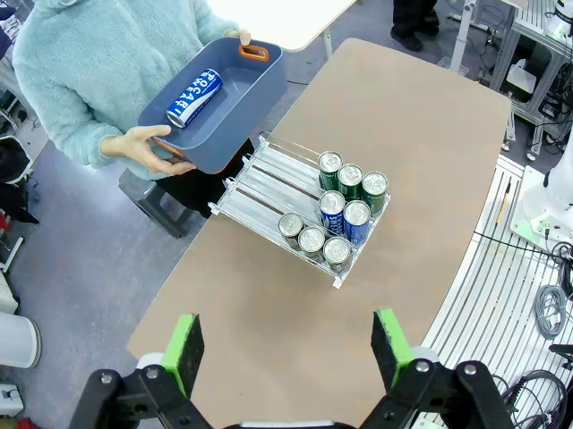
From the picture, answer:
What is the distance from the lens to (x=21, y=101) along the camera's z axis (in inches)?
101.12

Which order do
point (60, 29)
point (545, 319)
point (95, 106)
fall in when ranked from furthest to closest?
point (545, 319) → point (95, 106) → point (60, 29)

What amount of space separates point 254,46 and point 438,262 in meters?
0.625

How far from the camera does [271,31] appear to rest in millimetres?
1080

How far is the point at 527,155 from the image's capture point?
1.553 metres

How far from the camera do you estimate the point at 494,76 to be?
5.105ft

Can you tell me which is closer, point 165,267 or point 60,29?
point 60,29

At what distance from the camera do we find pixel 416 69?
0.882 meters

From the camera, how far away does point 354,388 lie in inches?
23.91

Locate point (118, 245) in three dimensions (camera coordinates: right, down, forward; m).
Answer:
(-1.098, 0.183, 1.896)

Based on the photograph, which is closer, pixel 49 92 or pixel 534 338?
pixel 49 92

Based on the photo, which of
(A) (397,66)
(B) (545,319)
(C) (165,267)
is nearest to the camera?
(B) (545,319)

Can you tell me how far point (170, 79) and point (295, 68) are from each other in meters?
1.748

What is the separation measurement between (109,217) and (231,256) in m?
1.640

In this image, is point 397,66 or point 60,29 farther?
point 397,66

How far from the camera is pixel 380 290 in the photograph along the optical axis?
67.6 centimetres

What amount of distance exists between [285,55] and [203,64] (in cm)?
184.1

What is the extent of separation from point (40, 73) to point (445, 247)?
952 millimetres

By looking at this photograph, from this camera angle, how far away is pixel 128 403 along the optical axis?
3.39 inches

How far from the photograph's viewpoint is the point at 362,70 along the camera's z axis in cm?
91.4

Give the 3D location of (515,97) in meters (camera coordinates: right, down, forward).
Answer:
(1.464, -0.769, 1.606)

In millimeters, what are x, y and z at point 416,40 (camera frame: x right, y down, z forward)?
(985, -1349, 2067)

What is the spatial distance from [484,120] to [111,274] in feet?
6.849
